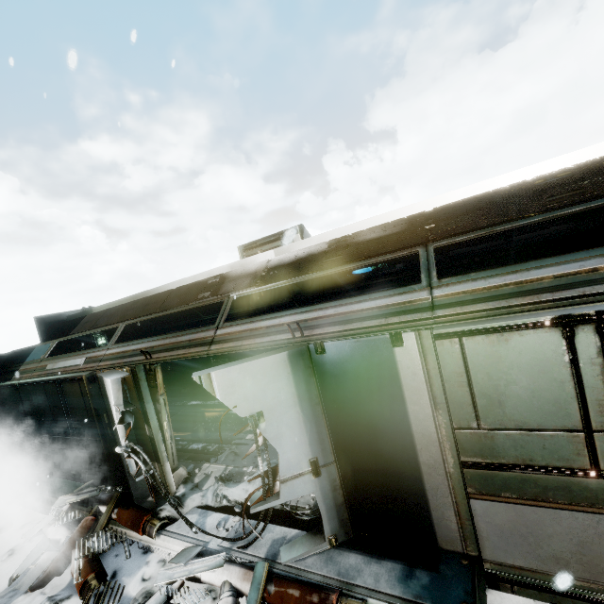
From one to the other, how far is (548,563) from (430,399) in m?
1.84

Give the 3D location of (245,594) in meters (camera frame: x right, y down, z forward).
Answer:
(-0.70, 3.65, 3.77)

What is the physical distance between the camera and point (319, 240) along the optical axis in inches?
273

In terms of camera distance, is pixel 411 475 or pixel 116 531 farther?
pixel 116 531

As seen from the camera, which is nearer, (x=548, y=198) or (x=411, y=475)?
(x=411, y=475)

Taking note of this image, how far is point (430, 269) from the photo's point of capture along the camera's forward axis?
12.6 feet

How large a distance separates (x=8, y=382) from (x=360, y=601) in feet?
36.3

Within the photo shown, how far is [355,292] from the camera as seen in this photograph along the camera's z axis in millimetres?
11195

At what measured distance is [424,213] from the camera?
5.57 metres

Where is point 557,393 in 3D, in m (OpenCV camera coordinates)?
(2.31, 0.83, 2.74)

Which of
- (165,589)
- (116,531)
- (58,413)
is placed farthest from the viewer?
(58,413)

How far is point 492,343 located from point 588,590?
2499 millimetres

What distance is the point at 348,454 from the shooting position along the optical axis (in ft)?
13.2

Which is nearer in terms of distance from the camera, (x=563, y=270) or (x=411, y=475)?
(x=563, y=270)

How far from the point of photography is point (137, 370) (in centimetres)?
588

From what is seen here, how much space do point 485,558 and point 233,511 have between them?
3.78m

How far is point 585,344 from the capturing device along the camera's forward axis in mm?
2594

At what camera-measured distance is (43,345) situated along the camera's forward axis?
31.5 ft

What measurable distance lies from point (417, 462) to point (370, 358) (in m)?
1.35

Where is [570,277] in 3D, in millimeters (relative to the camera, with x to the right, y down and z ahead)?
(2622, -235, 2949)

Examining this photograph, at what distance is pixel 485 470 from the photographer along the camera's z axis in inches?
123

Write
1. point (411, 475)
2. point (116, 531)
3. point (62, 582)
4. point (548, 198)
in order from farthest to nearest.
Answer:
point (116, 531) → point (62, 582) → point (548, 198) → point (411, 475)

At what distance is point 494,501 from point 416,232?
392 cm
